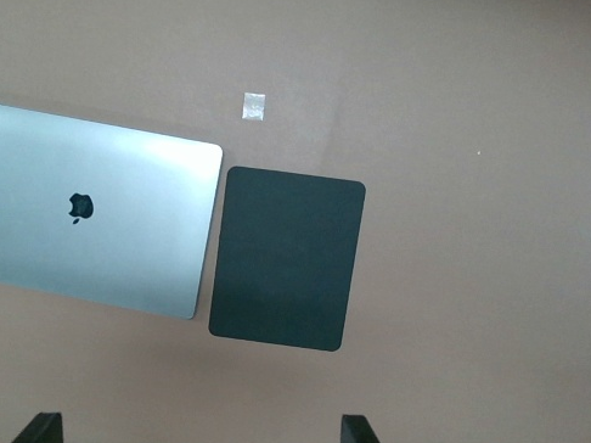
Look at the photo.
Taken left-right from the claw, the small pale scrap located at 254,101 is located 0.035 m to the right.
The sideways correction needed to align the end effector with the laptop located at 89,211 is 0.160 m to the left.
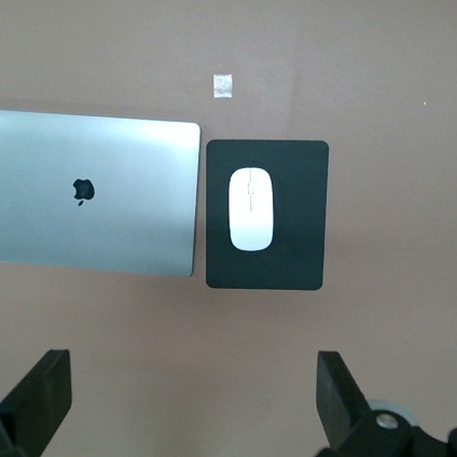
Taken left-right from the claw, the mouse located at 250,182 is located 0.049 m to the right.
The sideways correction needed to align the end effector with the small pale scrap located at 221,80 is 0.010 m to the right.
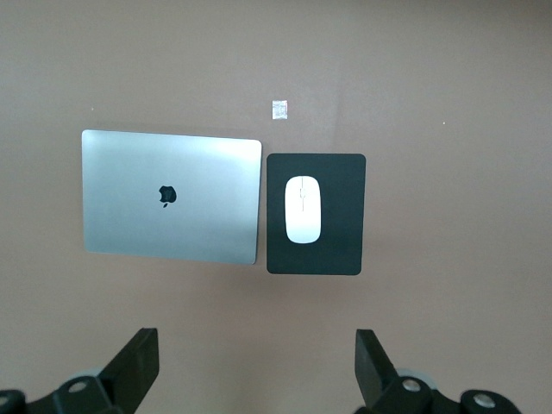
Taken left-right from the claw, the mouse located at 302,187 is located 0.049 m to the right.
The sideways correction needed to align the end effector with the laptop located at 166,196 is 0.181 m to the left.
